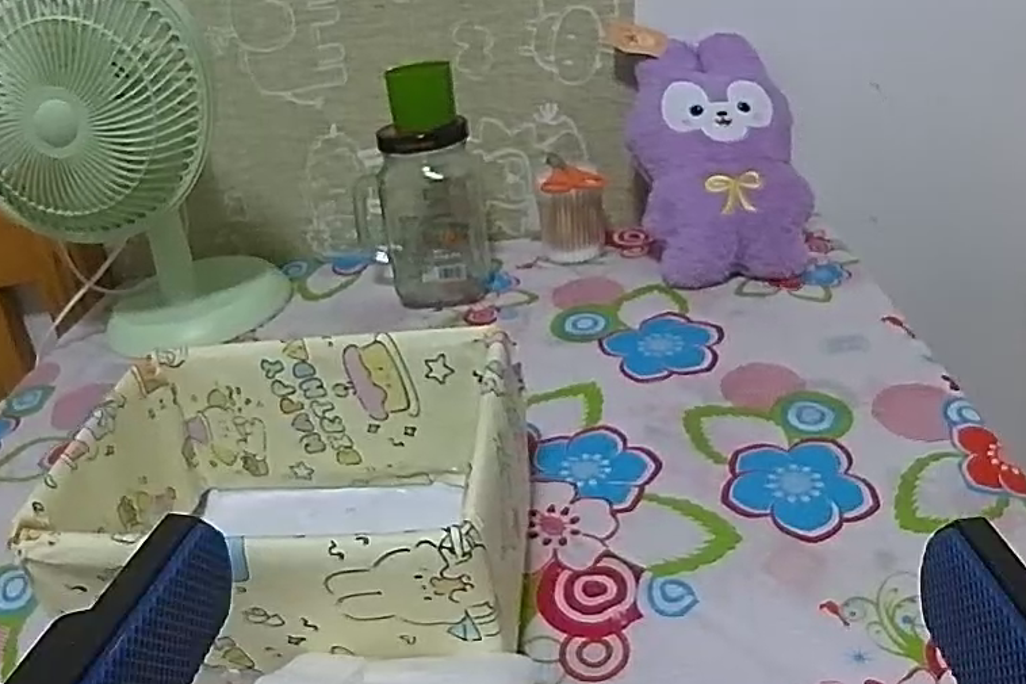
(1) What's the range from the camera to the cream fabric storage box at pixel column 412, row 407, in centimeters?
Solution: about 40.8 centimeters
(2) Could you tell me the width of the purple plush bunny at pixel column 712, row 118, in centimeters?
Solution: about 11.8 centimeters
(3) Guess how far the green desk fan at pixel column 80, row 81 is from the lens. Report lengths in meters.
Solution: about 0.489 meters
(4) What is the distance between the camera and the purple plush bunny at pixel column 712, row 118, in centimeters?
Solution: about 65.2 centimeters
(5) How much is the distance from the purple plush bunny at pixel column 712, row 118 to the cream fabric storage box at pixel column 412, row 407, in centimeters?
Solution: about 36.6 centimeters
